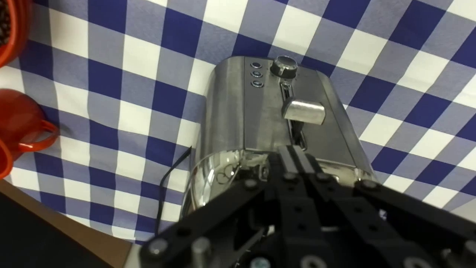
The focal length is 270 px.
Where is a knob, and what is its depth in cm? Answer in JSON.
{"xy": [283, 68], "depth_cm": 27.2}
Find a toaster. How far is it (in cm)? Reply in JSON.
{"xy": [275, 107], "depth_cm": 23.6}
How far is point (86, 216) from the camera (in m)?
0.490
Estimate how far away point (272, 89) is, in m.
0.258
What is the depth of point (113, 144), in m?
0.404
